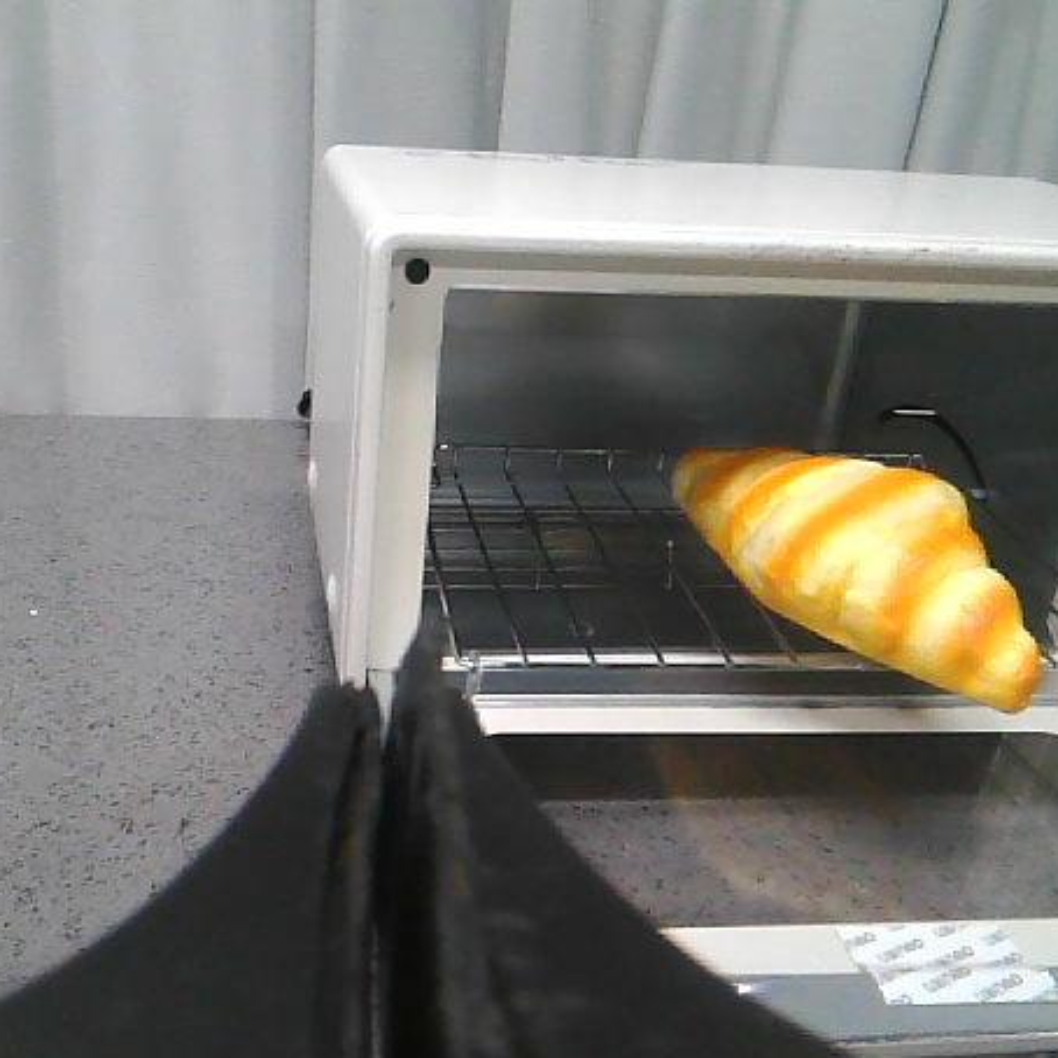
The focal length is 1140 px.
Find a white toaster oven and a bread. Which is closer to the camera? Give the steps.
White toaster oven: pixel (541, 325), depth ≈ 60.8 cm
Bread: pixel (861, 548), depth ≈ 38.0 cm
Comparison: 38.0 < 60.8
Answer: bread
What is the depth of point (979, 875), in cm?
39.8
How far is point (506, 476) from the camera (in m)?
0.618
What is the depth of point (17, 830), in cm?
39.1
